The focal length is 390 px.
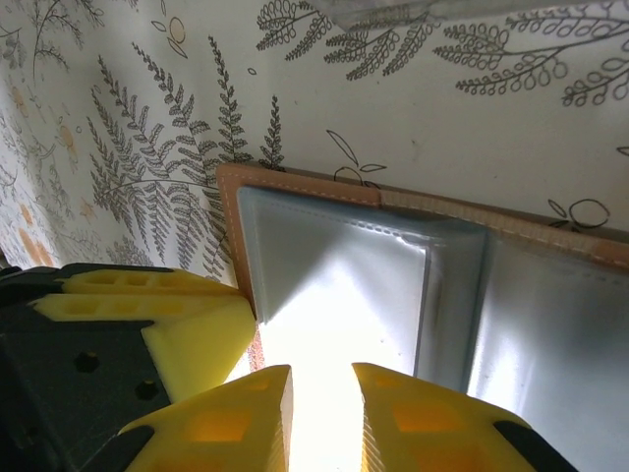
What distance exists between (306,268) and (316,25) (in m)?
0.060

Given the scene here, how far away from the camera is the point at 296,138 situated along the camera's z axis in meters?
0.104

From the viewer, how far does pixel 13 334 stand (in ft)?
0.307

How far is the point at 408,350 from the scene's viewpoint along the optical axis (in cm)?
9.3

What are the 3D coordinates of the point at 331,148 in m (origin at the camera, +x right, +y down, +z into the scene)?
(0.004, -0.022, 0.098)

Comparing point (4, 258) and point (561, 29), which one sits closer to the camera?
point (561, 29)

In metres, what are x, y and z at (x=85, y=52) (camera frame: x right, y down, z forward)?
(-0.097, -0.076, 0.158)

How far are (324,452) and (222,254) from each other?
8.4cm

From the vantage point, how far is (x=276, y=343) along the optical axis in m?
0.132

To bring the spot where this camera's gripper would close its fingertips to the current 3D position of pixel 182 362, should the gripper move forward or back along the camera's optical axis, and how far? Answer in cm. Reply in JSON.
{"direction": "forward", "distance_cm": 1.7}

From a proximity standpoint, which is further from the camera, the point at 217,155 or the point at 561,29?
the point at 217,155

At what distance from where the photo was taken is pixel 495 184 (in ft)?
0.251

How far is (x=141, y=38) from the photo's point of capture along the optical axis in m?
0.130

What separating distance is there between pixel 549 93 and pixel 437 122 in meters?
0.020

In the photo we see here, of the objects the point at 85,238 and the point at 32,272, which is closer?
the point at 32,272

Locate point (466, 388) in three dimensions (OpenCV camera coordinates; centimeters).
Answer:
(3.6, 3.7, 9.3)

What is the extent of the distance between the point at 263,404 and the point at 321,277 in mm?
39

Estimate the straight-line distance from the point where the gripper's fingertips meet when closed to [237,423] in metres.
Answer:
0.028

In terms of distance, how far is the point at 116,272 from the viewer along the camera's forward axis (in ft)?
0.466

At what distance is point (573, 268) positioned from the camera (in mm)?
70

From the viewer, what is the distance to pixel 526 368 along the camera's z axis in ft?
0.261

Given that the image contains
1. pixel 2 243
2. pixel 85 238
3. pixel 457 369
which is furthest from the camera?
pixel 2 243

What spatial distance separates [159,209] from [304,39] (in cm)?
10.9

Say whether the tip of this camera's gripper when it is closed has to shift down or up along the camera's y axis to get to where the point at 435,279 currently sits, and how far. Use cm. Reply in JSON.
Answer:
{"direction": "up", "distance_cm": 2.7}

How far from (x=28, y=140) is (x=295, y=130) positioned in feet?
0.765

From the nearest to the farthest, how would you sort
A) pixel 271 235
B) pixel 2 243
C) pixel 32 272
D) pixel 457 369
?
pixel 457 369
pixel 271 235
pixel 32 272
pixel 2 243

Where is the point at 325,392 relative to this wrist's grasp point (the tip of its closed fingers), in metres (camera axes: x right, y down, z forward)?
(0.002, 0.015, 0.031)
